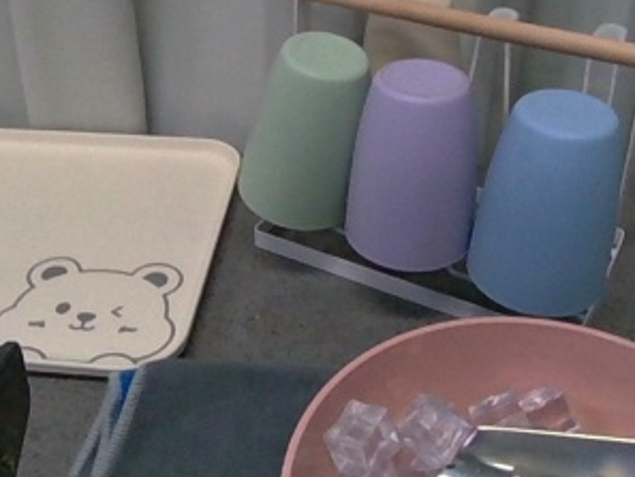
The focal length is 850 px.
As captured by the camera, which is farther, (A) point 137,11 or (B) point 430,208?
(A) point 137,11

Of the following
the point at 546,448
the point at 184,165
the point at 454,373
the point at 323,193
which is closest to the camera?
the point at 546,448

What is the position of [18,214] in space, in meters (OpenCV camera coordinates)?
(-0.227, -0.018, 0.636)

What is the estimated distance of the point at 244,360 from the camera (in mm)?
522

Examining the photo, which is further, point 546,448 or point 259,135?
point 259,135

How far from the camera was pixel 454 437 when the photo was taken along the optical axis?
1.189ft

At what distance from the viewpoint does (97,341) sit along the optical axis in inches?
20.66

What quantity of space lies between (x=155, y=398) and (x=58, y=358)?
0.288ft

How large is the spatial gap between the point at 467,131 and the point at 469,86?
0.025 meters

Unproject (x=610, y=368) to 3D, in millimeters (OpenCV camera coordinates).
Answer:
(131, 58, 392)

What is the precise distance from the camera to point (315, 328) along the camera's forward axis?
0.545 metres

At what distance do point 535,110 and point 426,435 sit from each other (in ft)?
0.593

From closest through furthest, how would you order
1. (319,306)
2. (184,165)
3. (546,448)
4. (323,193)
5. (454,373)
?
(546,448)
(454,373)
(323,193)
(319,306)
(184,165)

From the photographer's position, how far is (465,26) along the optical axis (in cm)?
52.8

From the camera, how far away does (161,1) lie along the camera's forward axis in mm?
662

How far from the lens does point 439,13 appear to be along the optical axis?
21.10 inches

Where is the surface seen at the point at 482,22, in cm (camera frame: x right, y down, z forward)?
(10.2, -13.4, 52.2)

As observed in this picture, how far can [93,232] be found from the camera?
622 mm

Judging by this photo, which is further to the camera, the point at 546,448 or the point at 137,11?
the point at 137,11

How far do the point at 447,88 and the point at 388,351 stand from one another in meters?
0.157

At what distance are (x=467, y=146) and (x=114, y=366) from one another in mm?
241

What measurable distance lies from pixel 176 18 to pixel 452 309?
1.047 ft

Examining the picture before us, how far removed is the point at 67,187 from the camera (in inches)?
26.45
